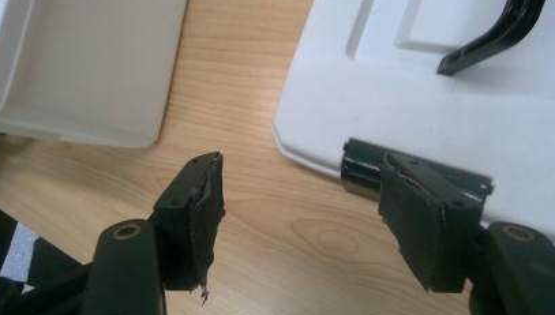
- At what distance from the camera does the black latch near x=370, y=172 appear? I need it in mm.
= 157
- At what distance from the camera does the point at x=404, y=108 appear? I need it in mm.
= 156
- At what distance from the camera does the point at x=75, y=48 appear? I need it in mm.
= 181
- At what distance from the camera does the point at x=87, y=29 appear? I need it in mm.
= 186
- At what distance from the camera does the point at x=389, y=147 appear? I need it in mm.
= 155
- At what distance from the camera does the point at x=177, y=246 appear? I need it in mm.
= 72
